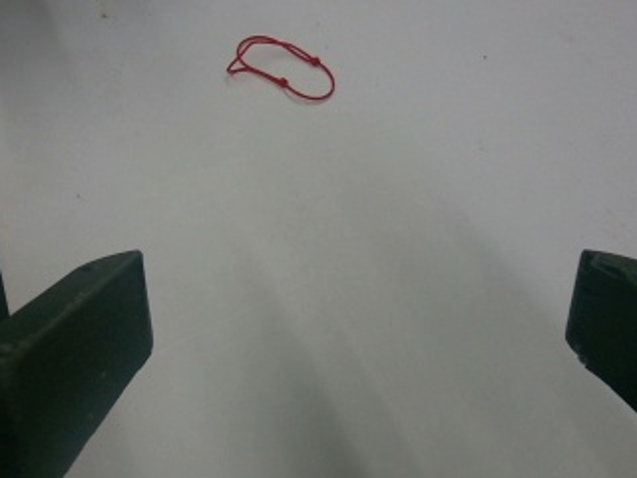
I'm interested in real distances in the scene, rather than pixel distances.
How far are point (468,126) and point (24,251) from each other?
The distance separating point (468,126) and point (24,251) is roughly 8.4 inches.
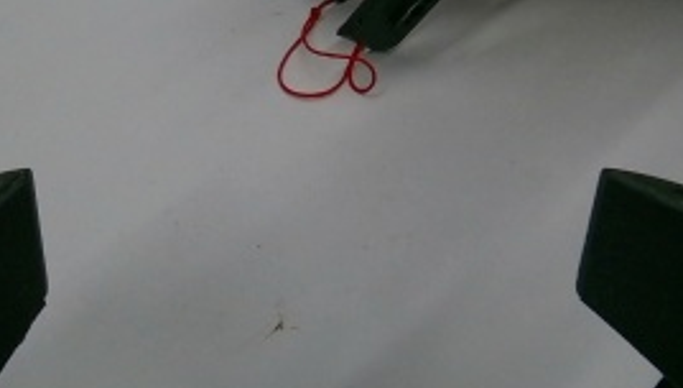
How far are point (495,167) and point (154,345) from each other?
The distance separating point (495,167) and point (154,345) is roughly 5.2 inches.
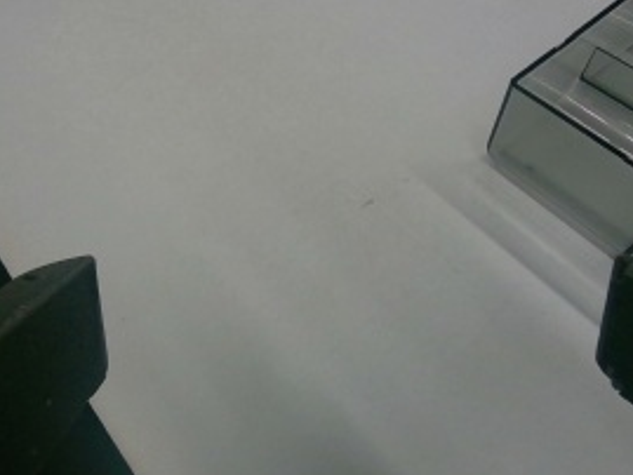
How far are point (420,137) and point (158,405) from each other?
The distance separating point (420,137) and point (158,405) is roughly 5.7 inches.
